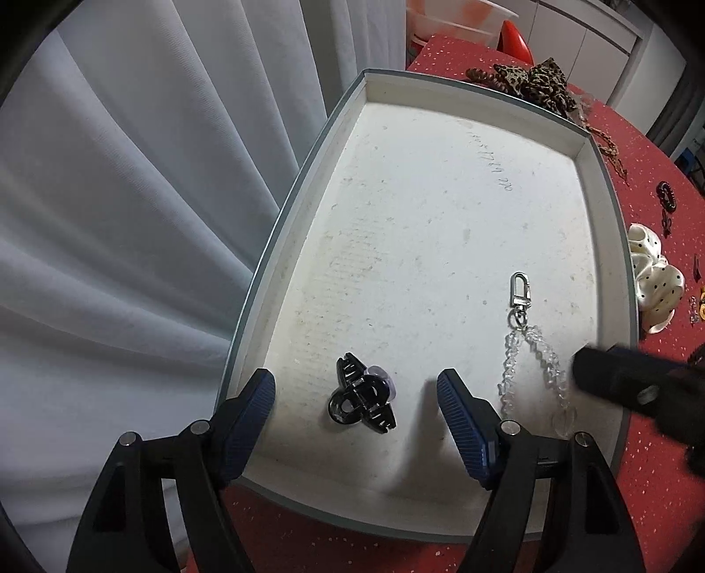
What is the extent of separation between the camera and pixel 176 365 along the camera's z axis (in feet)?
1.25

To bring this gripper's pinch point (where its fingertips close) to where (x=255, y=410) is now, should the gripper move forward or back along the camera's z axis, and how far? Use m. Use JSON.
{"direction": "back", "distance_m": 0.040}

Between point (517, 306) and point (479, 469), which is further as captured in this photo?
point (517, 306)

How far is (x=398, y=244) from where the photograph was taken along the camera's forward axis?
0.498ft

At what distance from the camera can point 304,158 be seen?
16.46 inches

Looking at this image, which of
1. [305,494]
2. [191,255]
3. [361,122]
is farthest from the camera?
[191,255]

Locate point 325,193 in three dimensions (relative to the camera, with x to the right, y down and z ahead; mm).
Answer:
(-19, -70, 168)

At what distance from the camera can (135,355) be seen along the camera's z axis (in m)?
0.29

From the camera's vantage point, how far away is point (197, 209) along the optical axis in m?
0.27

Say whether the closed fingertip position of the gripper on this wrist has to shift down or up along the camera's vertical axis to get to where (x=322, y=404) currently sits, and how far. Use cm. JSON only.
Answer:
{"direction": "down", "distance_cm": 1.9}

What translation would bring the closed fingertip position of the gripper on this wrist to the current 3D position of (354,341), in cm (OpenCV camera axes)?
(0.0, -1.3, 0.9)

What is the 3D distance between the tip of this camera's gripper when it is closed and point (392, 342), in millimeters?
25

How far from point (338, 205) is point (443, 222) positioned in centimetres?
6.6

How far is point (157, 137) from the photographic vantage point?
0.17 meters

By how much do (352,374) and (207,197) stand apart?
10.74 inches

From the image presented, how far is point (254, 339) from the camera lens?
126 millimetres

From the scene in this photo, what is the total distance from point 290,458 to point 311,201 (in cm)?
14.7

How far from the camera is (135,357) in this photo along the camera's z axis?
0.29 m

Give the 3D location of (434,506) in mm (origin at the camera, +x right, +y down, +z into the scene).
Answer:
(42, 109, 109)

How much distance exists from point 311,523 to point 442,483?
0.08 meters

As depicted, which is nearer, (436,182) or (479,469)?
(479,469)

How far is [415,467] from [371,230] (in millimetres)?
134

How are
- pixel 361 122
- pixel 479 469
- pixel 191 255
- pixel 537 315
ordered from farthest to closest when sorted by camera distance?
pixel 191 255 > pixel 361 122 > pixel 537 315 > pixel 479 469

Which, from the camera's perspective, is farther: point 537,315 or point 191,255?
point 191,255

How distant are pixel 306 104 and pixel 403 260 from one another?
0.36m

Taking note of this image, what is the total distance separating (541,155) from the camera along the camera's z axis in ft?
0.54

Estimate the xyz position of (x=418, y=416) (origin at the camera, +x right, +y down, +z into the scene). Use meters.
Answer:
(0.032, 0.058, 0.125)
